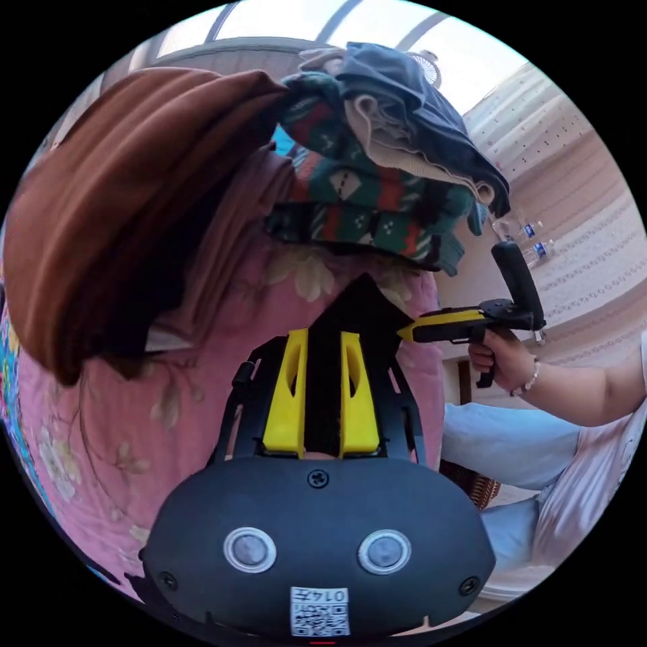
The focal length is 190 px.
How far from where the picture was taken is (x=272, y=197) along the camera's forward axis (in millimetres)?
149

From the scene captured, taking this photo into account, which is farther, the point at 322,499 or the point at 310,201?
the point at 310,201

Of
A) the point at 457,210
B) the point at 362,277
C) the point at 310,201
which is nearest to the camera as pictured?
the point at 457,210

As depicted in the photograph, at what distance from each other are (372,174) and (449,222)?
88mm

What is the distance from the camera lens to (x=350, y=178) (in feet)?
0.475

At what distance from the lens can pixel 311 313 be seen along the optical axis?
0.209 metres

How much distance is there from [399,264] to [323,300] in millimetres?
149

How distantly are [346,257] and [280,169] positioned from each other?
0.468 feet

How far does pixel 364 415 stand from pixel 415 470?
2.9cm

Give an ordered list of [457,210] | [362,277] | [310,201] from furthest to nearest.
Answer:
[362,277]
[310,201]
[457,210]

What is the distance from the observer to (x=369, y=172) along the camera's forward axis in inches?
5.36

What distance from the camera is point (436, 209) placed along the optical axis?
14.4cm

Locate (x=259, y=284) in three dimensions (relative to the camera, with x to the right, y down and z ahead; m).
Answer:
(-0.072, -0.051, 0.197)

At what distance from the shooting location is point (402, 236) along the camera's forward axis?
178 millimetres

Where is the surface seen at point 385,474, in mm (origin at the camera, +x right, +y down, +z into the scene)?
(18, 43, 45)

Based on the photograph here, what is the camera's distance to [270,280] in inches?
7.92

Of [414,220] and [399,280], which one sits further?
[399,280]

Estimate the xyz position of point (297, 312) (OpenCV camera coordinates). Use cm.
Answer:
(-3.1, -1.9, 20.3)

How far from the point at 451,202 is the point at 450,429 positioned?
1.548 ft

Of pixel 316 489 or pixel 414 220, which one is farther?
pixel 414 220

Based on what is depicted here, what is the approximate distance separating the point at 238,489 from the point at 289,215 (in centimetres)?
25.3

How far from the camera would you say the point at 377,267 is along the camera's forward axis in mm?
262

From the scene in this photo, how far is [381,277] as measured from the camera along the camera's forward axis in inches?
10.28
